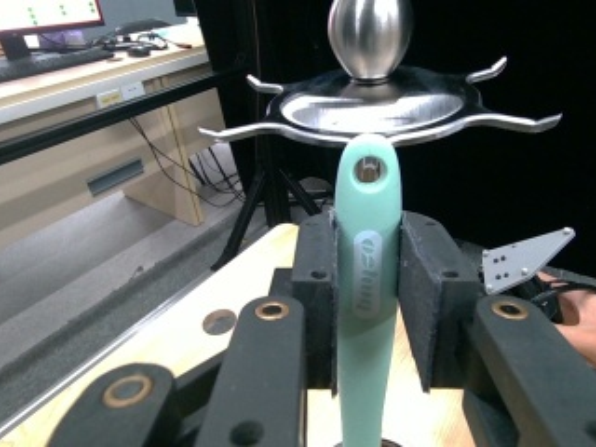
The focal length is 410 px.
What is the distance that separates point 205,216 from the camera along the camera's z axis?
192.0cm

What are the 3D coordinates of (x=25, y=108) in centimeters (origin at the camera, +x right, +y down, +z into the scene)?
(-78.1, -33.0, 121.1)

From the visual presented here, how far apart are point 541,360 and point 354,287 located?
0.202 feet

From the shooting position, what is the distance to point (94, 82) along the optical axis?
4.400ft

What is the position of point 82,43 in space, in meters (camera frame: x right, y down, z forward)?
(-0.851, -0.715, 1.659)

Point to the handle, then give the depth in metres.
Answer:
[365, 270], 0.110 metres

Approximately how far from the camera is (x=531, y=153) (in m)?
1.12

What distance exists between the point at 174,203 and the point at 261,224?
1.337ft

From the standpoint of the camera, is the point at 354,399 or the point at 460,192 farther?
the point at 460,192

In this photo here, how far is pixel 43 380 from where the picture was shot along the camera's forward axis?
4.136 ft

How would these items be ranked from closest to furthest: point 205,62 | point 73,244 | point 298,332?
1. point 298,332
2. point 205,62
3. point 73,244

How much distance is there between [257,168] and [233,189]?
49.7cm

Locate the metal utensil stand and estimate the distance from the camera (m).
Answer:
(379,105), 0.139 m

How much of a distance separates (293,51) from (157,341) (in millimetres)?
1106

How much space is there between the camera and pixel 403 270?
10.2 centimetres

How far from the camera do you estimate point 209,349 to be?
55.4cm

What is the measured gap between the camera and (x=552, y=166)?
109.3 centimetres

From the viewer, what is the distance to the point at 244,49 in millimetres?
1413

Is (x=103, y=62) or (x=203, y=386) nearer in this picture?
(x=203, y=386)
